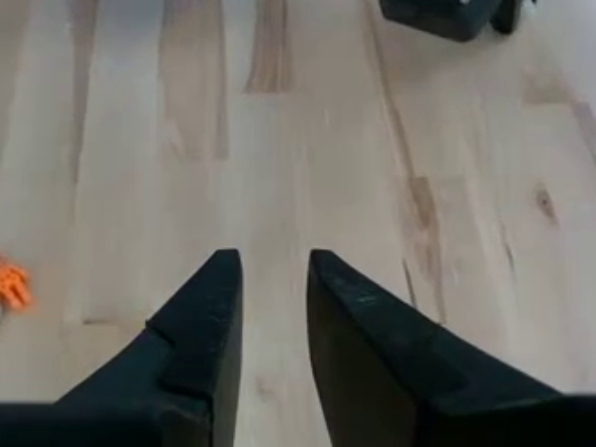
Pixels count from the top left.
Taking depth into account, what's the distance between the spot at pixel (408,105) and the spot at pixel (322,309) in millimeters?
287 millimeters
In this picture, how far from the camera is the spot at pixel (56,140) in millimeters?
331 millimeters
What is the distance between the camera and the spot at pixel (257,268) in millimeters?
306 millimeters
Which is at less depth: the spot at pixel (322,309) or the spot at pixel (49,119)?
The spot at pixel (322,309)
